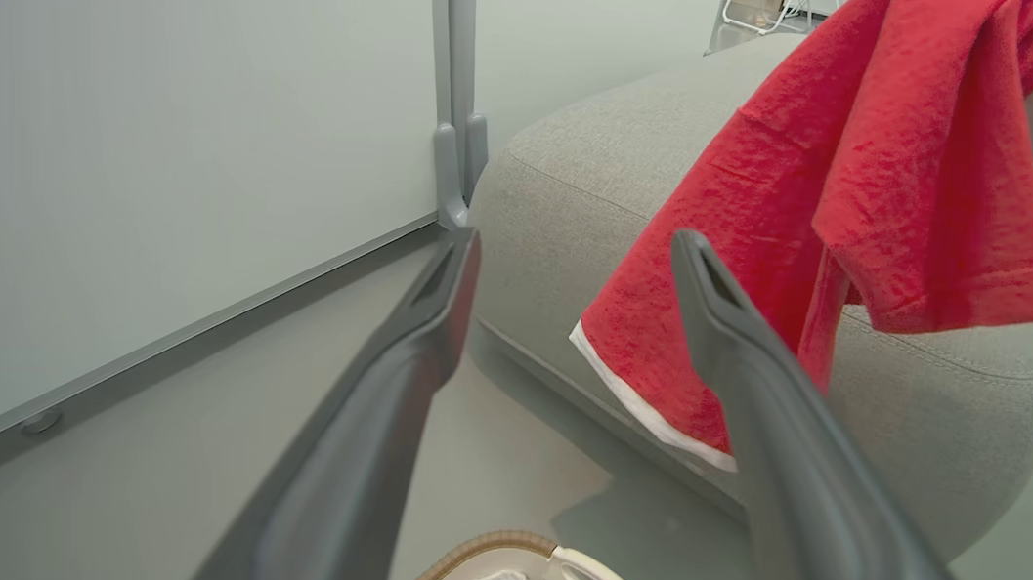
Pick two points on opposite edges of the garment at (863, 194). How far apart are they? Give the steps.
Real span ≈ 12.8 cm
Edges: (753, 96), (1007, 323)
Span in the image = √((1007 − 753)² + (323 − 96)²) = 341 px
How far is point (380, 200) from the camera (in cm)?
72.5
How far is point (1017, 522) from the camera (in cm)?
54.0
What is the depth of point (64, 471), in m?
0.477
